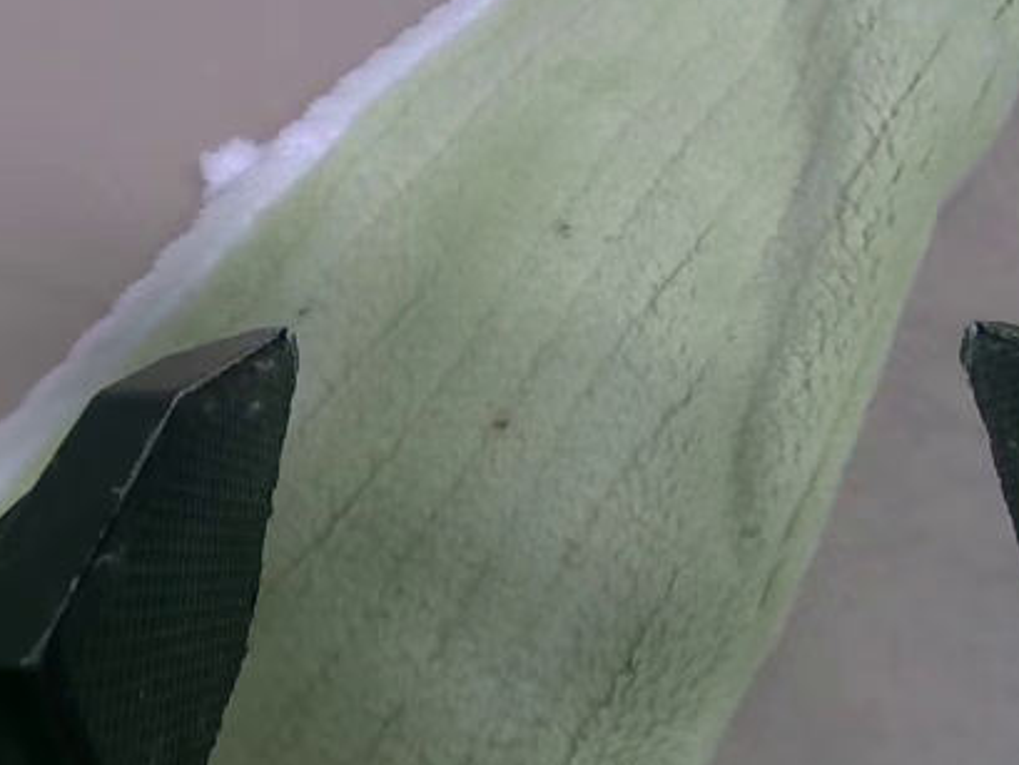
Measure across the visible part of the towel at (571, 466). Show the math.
Real span ≈ 12.2 cm
Opposite edges: (228, 150), (767, 646)
Apparent span = √((767 − 228)² + (646 − 150)²) = 732 px
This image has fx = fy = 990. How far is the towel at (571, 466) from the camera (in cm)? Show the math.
Distance = focal length × real span ÷ apparent span = 990 × 12.2 ÷ 732 = 16.5 cm
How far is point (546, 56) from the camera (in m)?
0.195
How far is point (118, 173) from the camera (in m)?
0.174
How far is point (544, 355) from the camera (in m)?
0.160
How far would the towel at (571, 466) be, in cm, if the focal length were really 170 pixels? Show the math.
Distance = focal length × real span ÷ apparent span = 170 × 12.2 ÷ 732 = 2.8 cm
